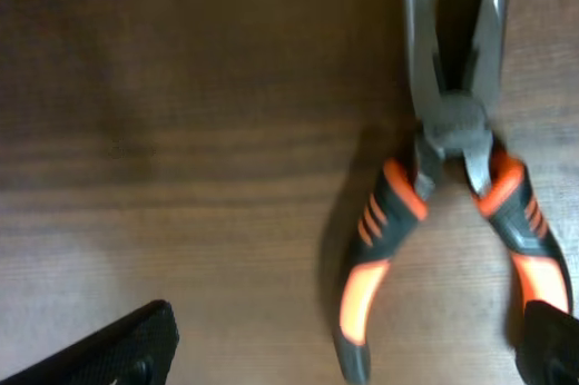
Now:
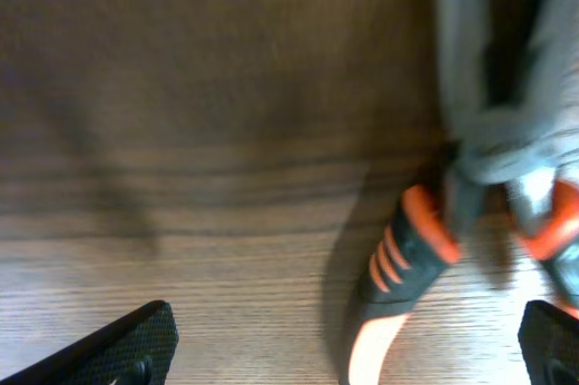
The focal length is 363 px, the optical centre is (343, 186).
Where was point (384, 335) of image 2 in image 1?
[369, 282]
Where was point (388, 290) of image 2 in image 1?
[372, 244]
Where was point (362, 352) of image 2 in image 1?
[351, 297]
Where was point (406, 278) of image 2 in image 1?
[387, 233]
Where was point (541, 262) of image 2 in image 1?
[489, 220]
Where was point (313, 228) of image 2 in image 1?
[310, 197]
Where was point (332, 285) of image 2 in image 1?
[324, 247]
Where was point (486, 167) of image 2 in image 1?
[444, 142]
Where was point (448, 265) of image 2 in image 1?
[418, 221]
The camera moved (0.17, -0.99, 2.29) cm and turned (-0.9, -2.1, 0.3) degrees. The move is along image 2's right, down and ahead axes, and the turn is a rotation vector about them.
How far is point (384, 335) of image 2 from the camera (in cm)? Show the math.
In image 1: (369, 282)
Lens distortion: small
Corrected for the turn = (369, 282) rotated by (0.9, 2.1, -0.3) degrees = (383, 276)
Parallax in y = 276 − 335 = -59 px
Pixels from centre = 276 − 186 = 90 px
Depth = (focal length × move down − pixels from centre × move ahead) ÷ parallax = (363 × (-0.99) − 90 × 2.29) ÷ (-59) = (-359.37 − 206.1) ÷ (-59) = -565.47 ÷ (-59) = 9.6 cm
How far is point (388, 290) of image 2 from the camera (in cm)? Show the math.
In image 1: (372, 244)
Lens distortion: small
Corrected for the turn = (372, 244) rotated by (0.9, 2.1, -0.3) degrees = (386, 238)
Parallax in y = 238 − 290 = -52 px
Pixels from centre = 238 − 186 = 52 px
Depth = (focal length × move down − pixels from centre × move ahead) ÷ parallax = (363 × (-0.99) − 52 × 2.29) ÷ (-52) = (-359.37 − 119.08) ÷ (-52) = -478.45 ÷ (-52) = 9.2 cm
